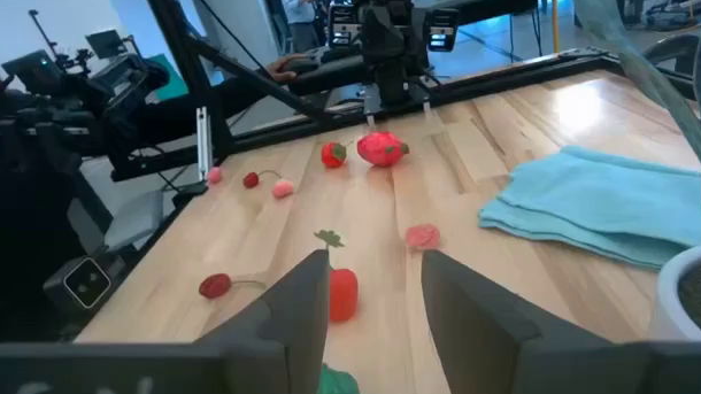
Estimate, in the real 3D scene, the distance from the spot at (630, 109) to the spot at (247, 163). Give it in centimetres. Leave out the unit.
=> 60.6
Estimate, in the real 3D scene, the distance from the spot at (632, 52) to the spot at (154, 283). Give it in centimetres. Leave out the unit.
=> 46.1
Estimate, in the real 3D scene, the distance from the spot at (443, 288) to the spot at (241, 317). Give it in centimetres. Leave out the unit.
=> 4.7
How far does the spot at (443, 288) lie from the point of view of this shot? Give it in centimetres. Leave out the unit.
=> 8.8
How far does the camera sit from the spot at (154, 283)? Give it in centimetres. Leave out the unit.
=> 42.2
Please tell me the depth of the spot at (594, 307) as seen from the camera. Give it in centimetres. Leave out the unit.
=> 25.5
